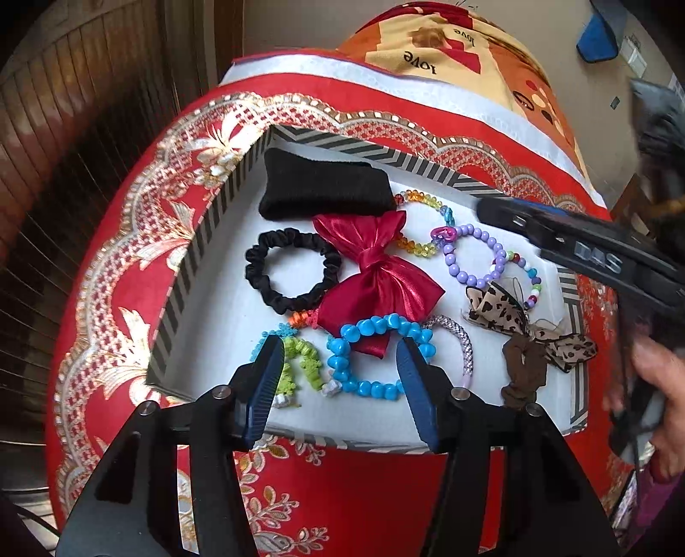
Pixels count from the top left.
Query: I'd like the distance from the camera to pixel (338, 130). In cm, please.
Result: 23.5 centimetres
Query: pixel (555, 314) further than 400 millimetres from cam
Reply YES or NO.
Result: NO
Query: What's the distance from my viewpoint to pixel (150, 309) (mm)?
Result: 153 millimetres
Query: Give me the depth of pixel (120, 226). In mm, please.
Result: 173 millimetres
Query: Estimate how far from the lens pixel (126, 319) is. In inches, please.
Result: 5.7 inches
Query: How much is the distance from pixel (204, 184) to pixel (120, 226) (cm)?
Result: 9.1 centimetres
